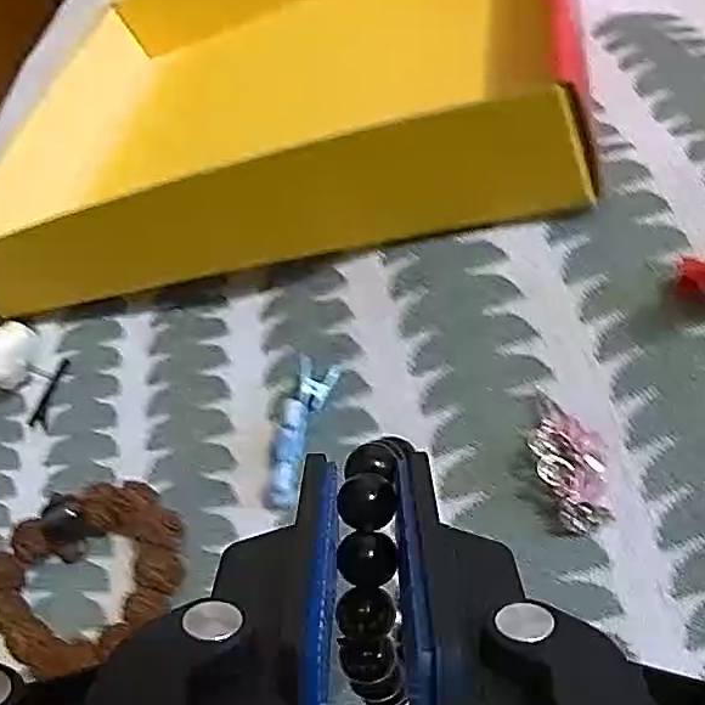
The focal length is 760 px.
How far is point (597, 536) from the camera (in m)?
0.213
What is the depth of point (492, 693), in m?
0.072
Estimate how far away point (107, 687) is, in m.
0.066
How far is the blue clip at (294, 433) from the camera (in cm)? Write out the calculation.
Physical span ≈ 5.1 cm
Edge pixels: (270, 504), (315, 376)
Span in pixels = √((315 − 270)² + (504 − 376)²) = 136 px
Distance = focal length × physical span ÷ span in pixels = 760 × 5.1 ÷ 136 = 28.5 cm
